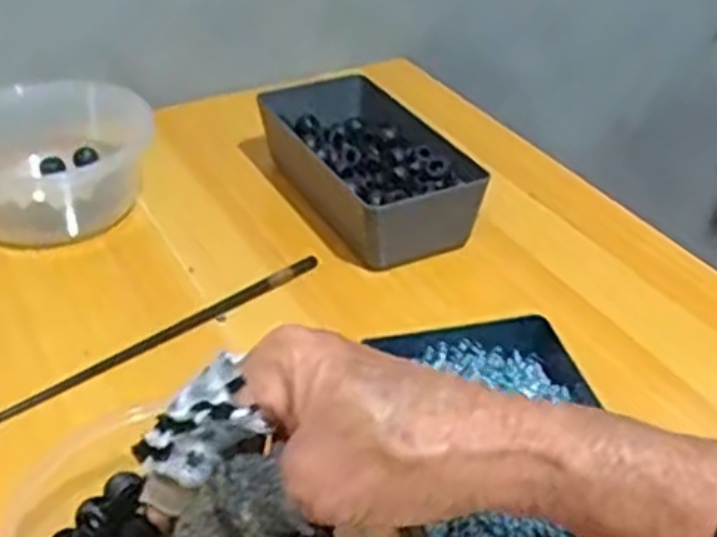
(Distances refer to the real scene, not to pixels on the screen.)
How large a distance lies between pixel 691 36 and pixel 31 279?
806mm

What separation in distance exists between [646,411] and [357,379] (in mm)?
243

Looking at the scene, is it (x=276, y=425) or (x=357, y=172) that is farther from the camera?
(x=357, y=172)

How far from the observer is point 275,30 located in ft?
2.49

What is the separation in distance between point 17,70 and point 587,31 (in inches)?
21.84

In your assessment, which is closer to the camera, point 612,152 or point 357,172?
point 357,172

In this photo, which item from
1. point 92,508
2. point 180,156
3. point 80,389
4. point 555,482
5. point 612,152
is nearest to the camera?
point 555,482

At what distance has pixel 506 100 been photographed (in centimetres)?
102.9

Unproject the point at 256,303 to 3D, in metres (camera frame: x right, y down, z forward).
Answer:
(-0.061, 0.021, 0.552)

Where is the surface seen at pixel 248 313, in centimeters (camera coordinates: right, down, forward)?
(-6.4, 2.7, 54.3)

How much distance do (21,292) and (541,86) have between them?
25.28 inches

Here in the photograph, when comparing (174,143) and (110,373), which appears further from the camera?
(174,143)

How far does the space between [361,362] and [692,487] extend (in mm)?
114

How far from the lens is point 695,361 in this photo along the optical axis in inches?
20.37

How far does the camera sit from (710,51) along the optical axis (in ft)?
3.55

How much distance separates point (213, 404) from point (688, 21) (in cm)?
89.7

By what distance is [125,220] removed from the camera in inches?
24.84

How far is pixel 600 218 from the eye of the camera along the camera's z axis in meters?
0.64

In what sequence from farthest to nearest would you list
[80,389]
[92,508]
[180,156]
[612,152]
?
[612,152] → [180,156] → [80,389] → [92,508]

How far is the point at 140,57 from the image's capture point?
791mm

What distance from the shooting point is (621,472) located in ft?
0.98

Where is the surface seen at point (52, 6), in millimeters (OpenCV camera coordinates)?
(-254, -218, 772)

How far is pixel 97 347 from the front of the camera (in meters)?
0.52
